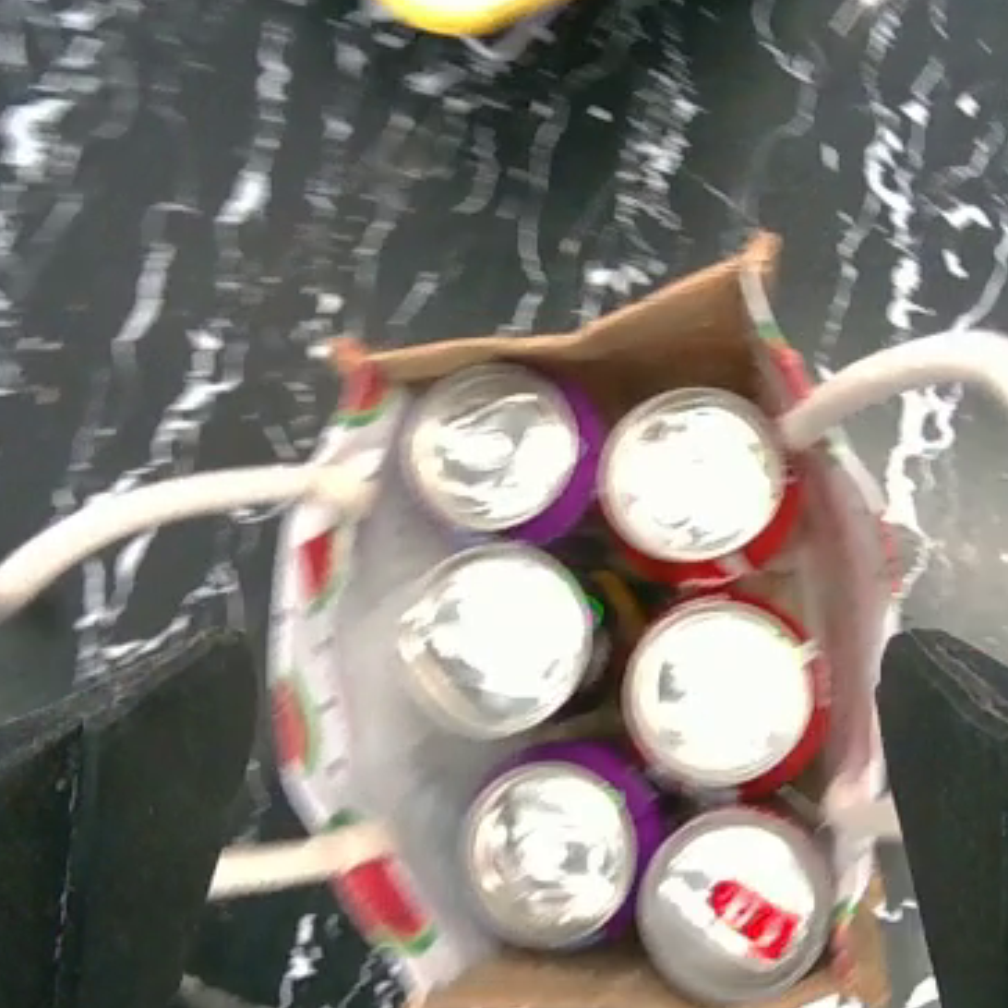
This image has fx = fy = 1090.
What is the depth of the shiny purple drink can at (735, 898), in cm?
28.8
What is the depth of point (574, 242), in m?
0.472
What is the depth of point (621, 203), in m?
0.470
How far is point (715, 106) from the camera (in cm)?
46.7
